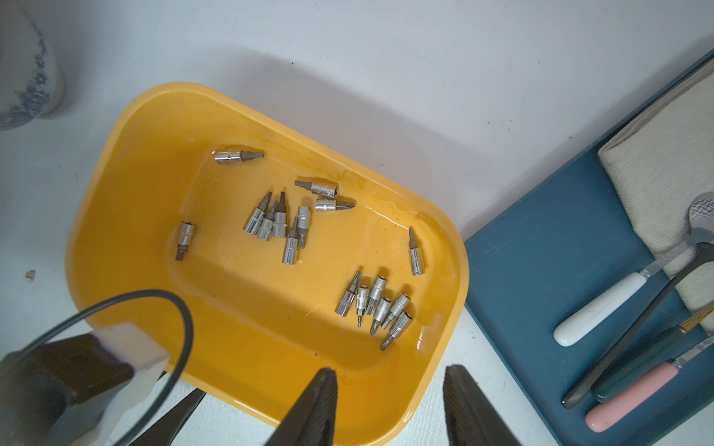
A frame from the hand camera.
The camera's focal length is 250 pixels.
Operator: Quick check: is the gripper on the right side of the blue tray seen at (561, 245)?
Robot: no
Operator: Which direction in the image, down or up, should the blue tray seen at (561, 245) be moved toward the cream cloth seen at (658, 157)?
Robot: up
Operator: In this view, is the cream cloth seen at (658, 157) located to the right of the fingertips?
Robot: yes
